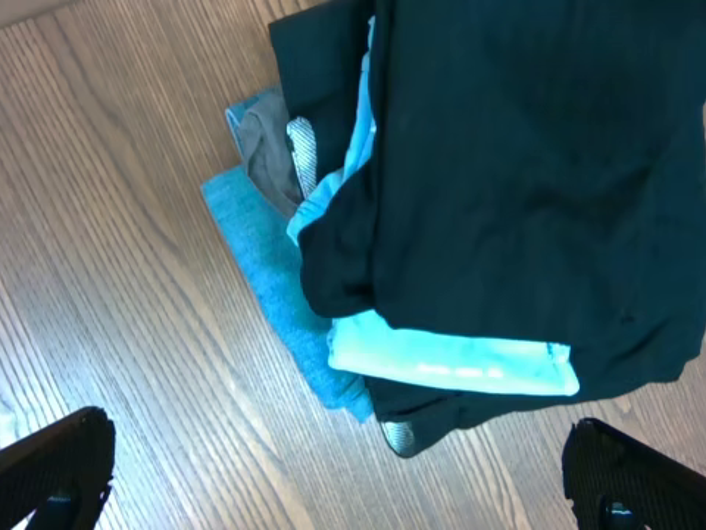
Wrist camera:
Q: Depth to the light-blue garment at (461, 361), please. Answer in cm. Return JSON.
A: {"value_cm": 28.3}
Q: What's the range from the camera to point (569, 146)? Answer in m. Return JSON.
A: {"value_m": 0.241}
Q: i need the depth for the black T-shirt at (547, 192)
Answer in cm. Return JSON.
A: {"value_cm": 24.6}
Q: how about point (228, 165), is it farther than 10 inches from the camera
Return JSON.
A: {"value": true}
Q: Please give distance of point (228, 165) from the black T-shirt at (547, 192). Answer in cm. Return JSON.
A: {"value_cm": 22.5}
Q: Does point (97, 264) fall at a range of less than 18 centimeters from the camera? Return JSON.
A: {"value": false}
